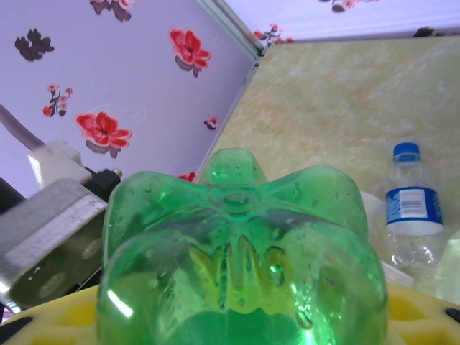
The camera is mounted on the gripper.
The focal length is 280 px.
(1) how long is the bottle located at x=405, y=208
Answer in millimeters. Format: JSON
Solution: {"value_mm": 160}
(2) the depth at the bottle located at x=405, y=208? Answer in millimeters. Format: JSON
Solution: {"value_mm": 316}
